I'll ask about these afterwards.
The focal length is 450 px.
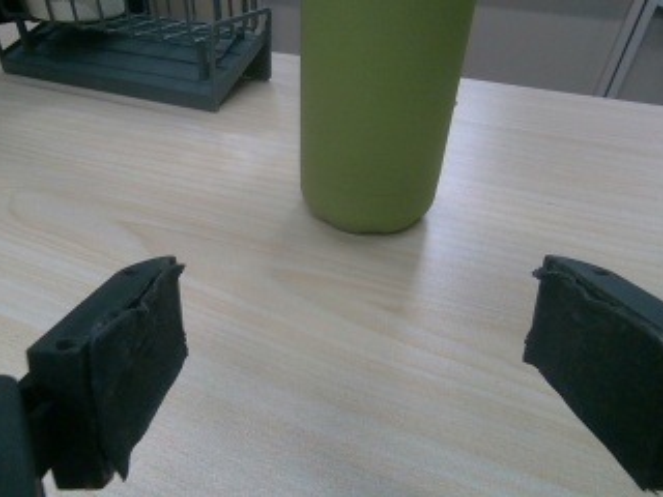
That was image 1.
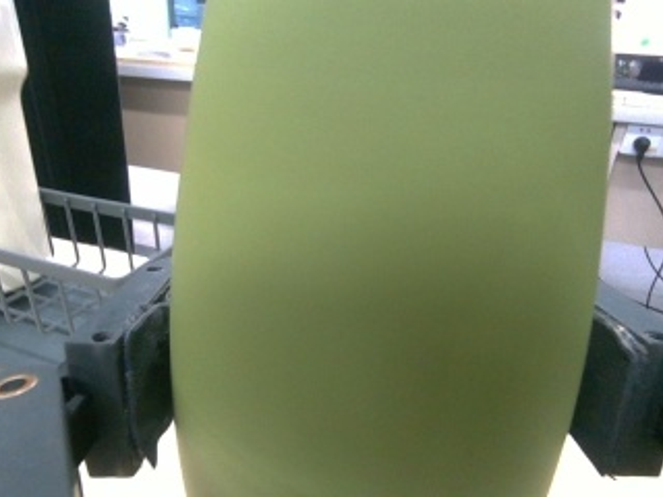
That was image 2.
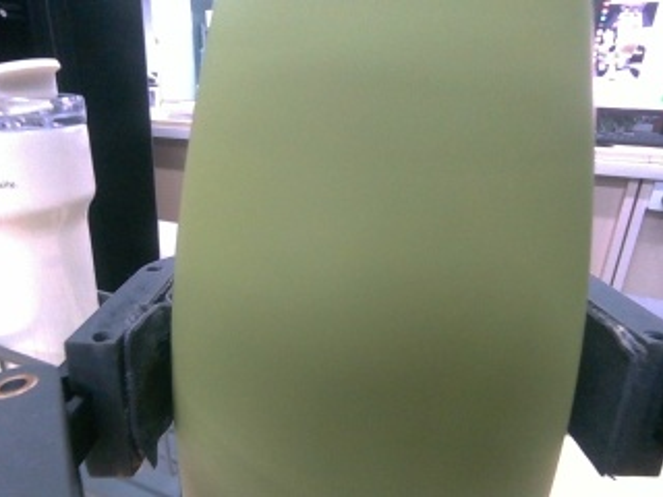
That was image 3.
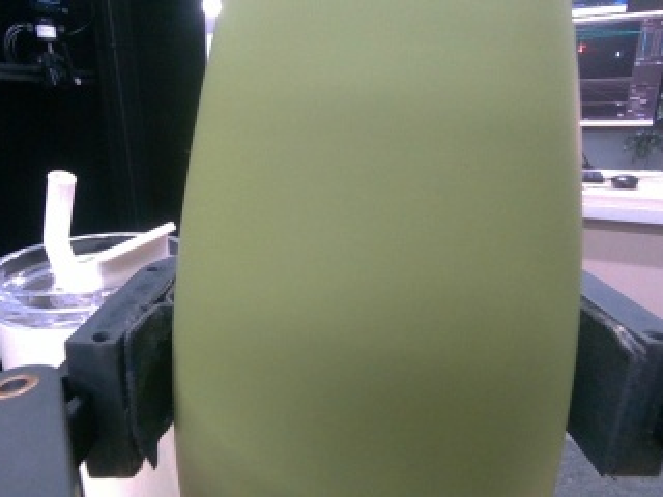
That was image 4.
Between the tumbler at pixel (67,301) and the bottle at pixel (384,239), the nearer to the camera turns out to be the bottle.
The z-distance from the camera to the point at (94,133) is 124.4 centimetres.
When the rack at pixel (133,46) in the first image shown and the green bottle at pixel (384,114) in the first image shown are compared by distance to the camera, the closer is the green bottle.
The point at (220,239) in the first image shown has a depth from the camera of 21.5 centimetres.
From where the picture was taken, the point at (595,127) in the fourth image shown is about 159.4 centimetres away.
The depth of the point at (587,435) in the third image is 7.8 centimetres.
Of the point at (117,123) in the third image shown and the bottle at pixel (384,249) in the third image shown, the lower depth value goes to the bottle at pixel (384,249) in the third image shown.
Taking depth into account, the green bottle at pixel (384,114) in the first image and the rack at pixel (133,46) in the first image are 30.5 centimetres apart.
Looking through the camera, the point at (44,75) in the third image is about 25.5 centimetres away.
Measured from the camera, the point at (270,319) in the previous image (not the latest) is 5.7 centimetres away.
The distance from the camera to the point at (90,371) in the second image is 6.4 centimetres.
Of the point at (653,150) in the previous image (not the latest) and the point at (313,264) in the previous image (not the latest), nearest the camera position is the point at (313,264) in the previous image (not the latest).
